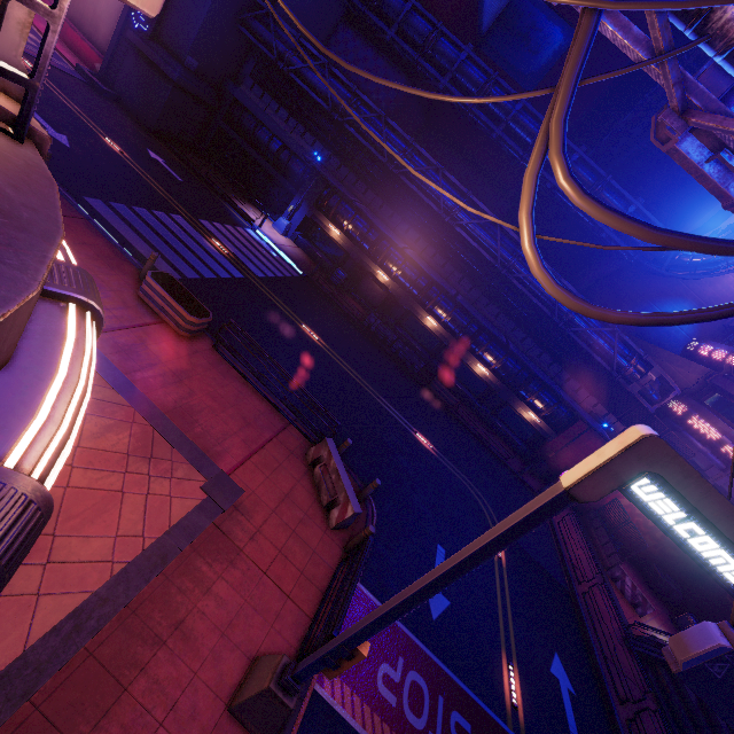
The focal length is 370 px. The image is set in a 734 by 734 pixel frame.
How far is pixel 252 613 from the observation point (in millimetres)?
7090

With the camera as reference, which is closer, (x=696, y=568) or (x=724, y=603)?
(x=724, y=603)

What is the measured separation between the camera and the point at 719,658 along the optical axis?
3828mm

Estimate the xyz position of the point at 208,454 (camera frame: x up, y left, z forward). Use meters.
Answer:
(-2.16, 3.91, 9.03)

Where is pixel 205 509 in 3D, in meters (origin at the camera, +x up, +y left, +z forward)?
(-3.09, 3.49, 7.94)

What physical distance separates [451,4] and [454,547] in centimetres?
3457

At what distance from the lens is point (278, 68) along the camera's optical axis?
2578cm

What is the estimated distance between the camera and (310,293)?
23.3 meters

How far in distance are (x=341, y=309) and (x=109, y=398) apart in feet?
57.8

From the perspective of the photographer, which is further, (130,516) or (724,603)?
(724,603)

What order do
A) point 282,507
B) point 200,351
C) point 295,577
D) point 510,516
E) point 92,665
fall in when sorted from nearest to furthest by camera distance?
1. point 510,516
2. point 92,665
3. point 295,577
4. point 282,507
5. point 200,351

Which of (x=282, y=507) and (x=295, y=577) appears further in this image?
(x=282, y=507)

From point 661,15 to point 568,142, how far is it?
24444mm

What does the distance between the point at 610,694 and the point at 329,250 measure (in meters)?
28.5

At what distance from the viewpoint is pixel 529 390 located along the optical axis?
26.7 m

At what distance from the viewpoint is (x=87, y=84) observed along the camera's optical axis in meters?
23.4

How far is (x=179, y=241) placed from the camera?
16484 millimetres

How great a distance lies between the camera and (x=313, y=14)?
2620 centimetres

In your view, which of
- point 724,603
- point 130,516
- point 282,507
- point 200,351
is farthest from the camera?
point 724,603

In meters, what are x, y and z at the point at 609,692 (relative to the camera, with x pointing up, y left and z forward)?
(-11.73, -8.75, 13.24)

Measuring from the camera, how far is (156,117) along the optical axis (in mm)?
24562

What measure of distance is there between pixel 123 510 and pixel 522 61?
139 ft

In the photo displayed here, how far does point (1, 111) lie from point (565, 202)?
98.0ft
